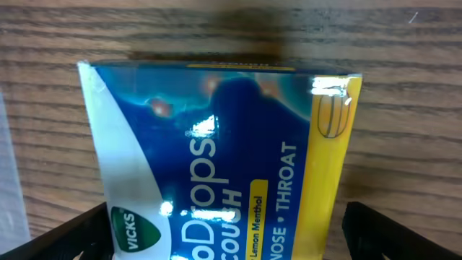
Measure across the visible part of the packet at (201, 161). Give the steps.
Actual size: about 7.0 cm
Opposite edges: (98, 160), (341, 164)
Apparent size = sqrt((341 - 98)^2 + (164 - 160)^2) = 243 px
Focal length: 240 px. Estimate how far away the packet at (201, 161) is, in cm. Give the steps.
Depth = focal length * actual size / apparent size = 240 * 7.0 / 243 = 6.9 cm
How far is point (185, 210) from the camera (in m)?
0.07
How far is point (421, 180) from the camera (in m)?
0.10
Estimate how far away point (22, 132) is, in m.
0.11
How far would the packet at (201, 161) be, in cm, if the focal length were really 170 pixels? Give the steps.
Depth = focal length * actual size / apparent size = 170 * 7.0 / 243 = 4.9 cm
